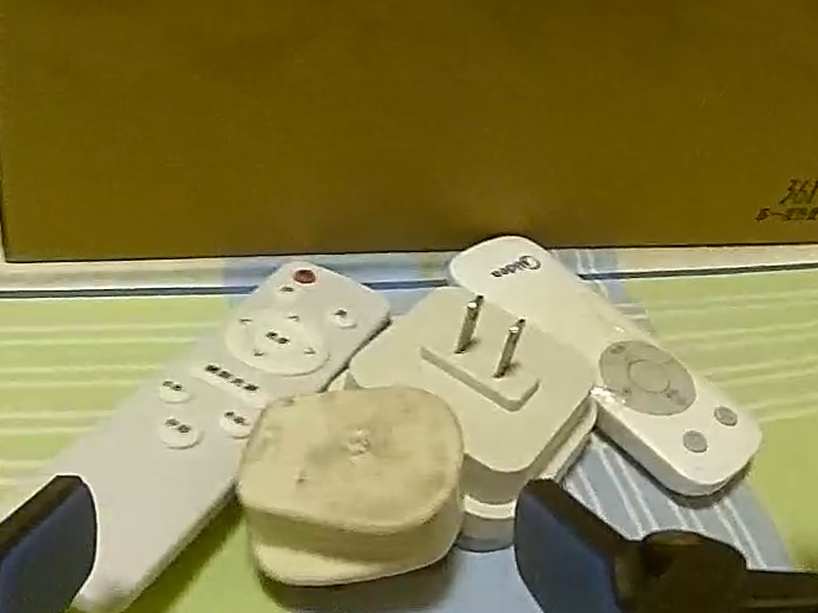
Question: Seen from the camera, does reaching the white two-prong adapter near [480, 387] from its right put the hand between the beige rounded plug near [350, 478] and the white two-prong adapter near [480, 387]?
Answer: no

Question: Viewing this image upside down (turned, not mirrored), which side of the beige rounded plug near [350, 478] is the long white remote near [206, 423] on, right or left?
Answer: right

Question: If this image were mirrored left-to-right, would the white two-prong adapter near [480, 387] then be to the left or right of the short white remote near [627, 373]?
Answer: right

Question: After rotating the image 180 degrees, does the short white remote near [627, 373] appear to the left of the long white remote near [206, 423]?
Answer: yes

